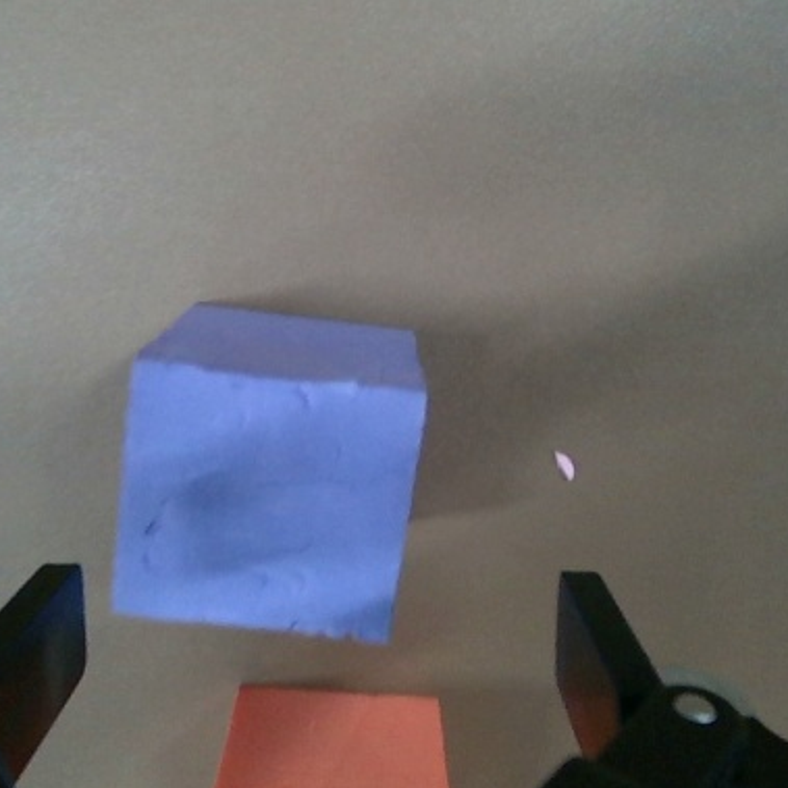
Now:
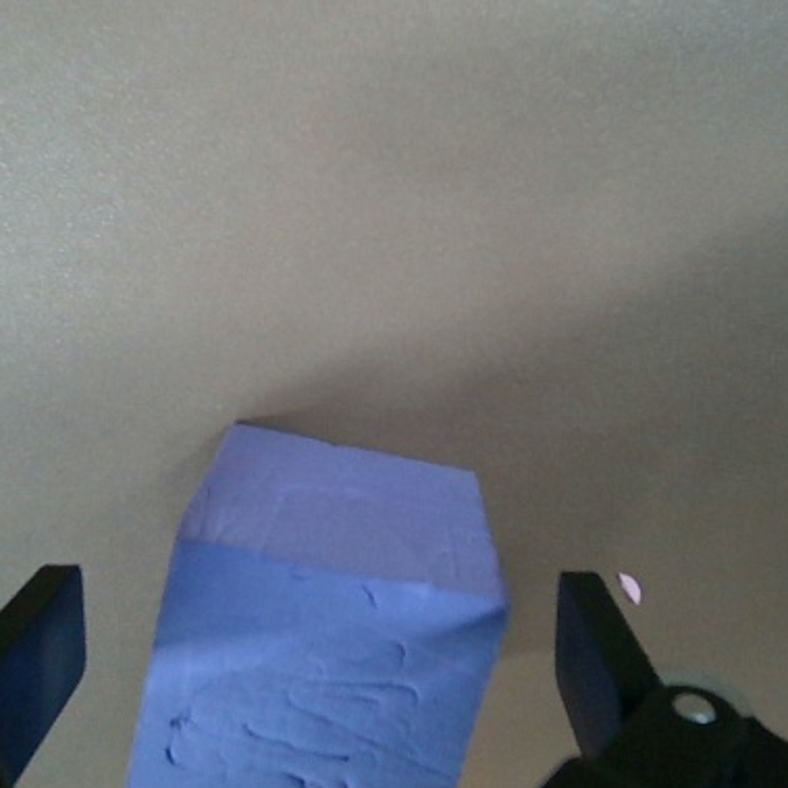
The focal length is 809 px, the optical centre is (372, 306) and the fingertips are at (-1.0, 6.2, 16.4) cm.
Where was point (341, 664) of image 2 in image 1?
[286, 465]
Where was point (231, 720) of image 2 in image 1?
[197, 523]
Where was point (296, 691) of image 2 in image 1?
[250, 493]
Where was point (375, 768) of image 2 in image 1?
[326, 559]
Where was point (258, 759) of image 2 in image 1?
[224, 558]
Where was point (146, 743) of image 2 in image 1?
[126, 551]
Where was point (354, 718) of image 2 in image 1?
[303, 514]
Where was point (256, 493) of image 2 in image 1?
[208, 339]
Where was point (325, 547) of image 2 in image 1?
[264, 364]
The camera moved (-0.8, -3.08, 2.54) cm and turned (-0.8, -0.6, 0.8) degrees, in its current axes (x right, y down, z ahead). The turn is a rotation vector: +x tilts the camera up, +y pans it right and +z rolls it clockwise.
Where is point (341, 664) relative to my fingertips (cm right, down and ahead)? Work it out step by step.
Match in image 1: (286, 465)
Lens distortion: small
With the camera's turn undone = (286, 465) rotated by (0.8, 0.6, -0.8) degrees = (297, 454)
Parallax in y = 454 - 664 = -210 px
Pixels from centre = 454 - 306 = 148 px
Depth = (focal length * move down - pixels from centre * move ahead) / parallax = (809 * (-3.08) - 148 * 2.54) / (-210) = (-2491.72 - 375.92) / (-210) = -2867.64 / (-210) = 13.7 cm
Right of the camera = (x - centre x) * depth / focal length = (341 - 372) * 13.7 / 809 = -0.5 cm
Down from the camera = (y - centre y) * depth / focal length = (664 - 306) * 13.7 / 809 = 6.1 cm
Offset = (right, down, depth) - fingertips = (-0.5, 6.1, 13.7) - (-1.0, 6.2, 16.4) = (0.5, -0.1, -2.7) cm
Would the fingertips close on that exact spot? maybe
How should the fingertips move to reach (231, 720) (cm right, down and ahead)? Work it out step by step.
Match in image 1: (197, 523)
Lens distortion: small
With the camera's turn undone = (197, 523) rotated by (0.8, 0.6, -0.8) degrees = (209, 513)
Parallax in y = 513 - 720 = -207 px
Pixels from centre = 513 - 306 = 207 px
Depth = (focal length * move down - pixels from centre * move ahead) / parallax = (809 * (-3.08) - 207 * 2.54) / (-207) = (-2491.72 - 525.78) / (-207) = -3017.5 / (-207) = 14.6 cm
Right of the camera = (x - centre x) * depth / focal length = (231 - 372) * 14.6 / 809 = -2.5 cm
Down from the camera = (y - centre y) * depth / focal length = (720 - 306) * 14.6 / 809 = 7.5 cm
Offset = (right, down, depth) - fingertips = (-2.5, 7.5, 14.6) - (-1.0, 6.2, 16.4) = (-1.5, 1.3, -1.8) cm
Would the fingertips close on that exact spot? maybe
